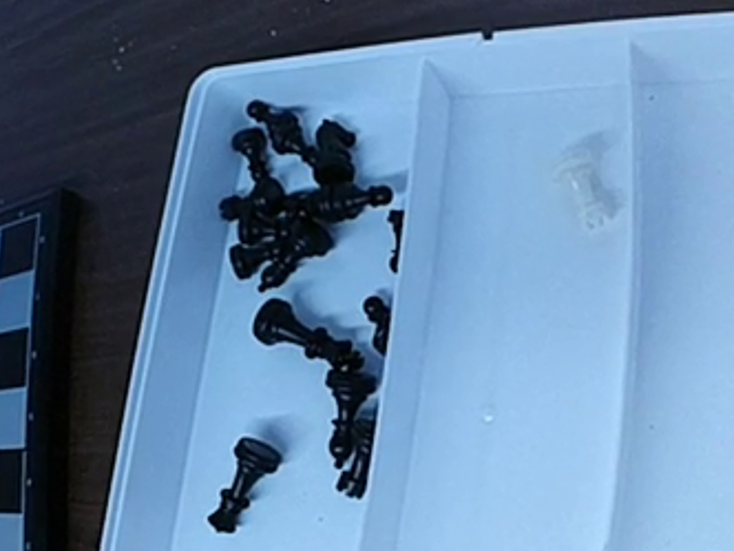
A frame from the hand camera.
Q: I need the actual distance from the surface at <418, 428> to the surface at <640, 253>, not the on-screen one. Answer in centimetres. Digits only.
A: 10
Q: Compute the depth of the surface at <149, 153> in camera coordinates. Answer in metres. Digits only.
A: 0.38
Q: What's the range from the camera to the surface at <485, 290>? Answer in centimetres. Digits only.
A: 28
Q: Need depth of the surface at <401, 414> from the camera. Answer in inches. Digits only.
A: 11
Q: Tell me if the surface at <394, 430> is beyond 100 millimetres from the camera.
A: Yes.
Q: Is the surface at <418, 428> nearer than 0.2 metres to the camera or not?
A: No.
